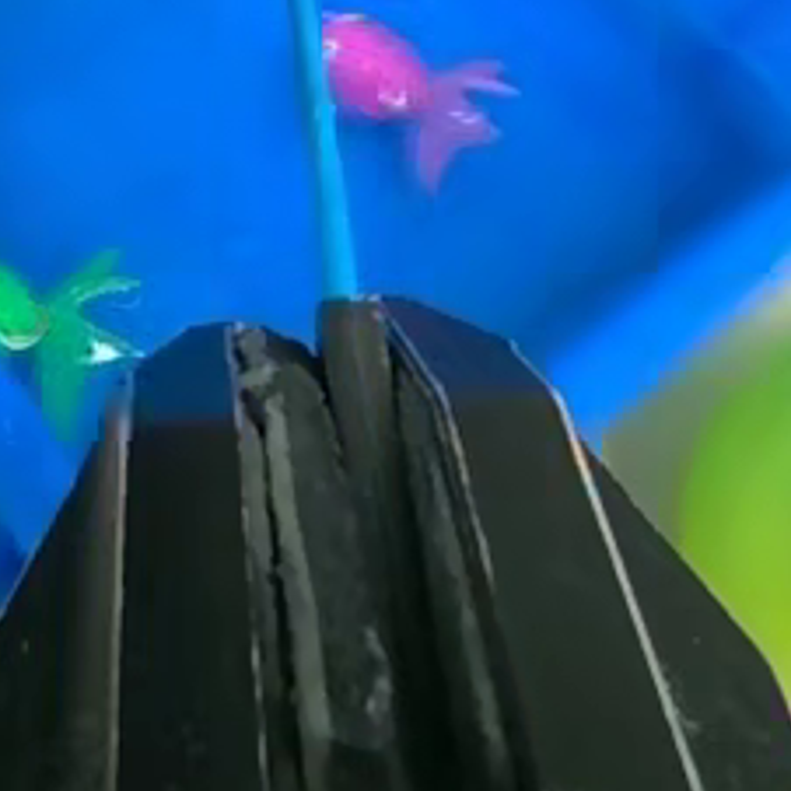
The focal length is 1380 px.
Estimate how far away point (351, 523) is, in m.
0.070
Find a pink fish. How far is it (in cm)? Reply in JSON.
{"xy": [376, 75], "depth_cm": 25.4}
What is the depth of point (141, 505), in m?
0.069
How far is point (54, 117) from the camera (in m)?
0.241
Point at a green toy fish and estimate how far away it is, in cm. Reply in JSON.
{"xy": [64, 341], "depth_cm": 22.4}
